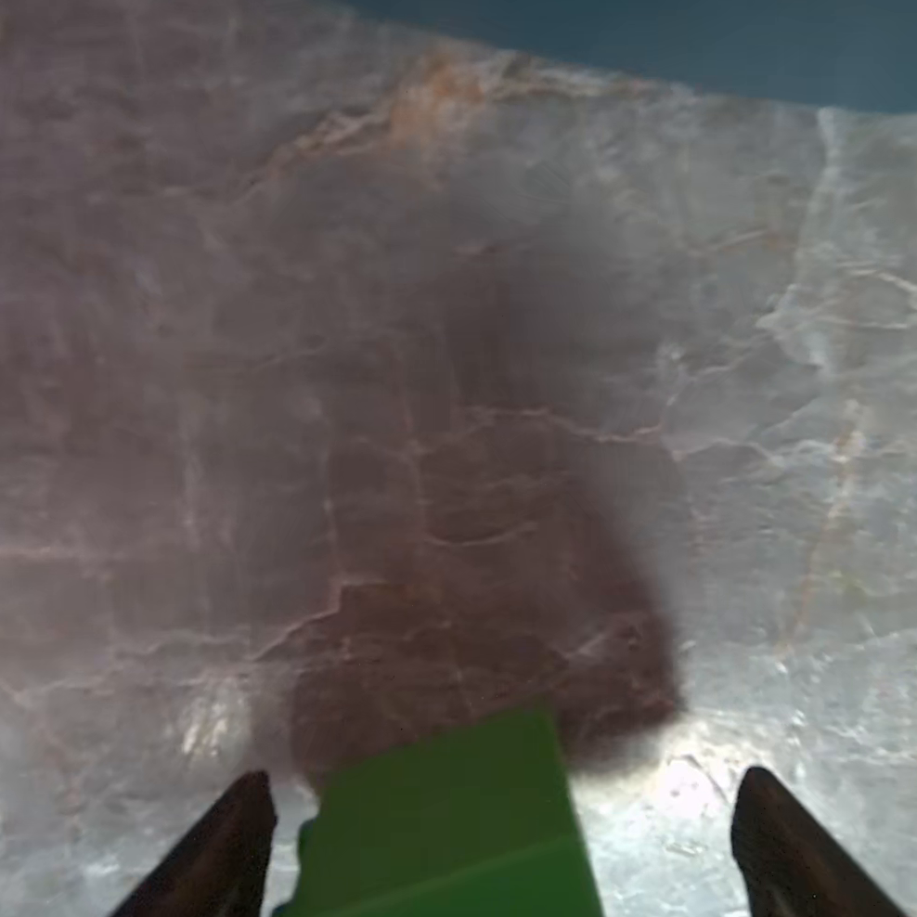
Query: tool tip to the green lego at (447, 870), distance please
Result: roughly 20 mm
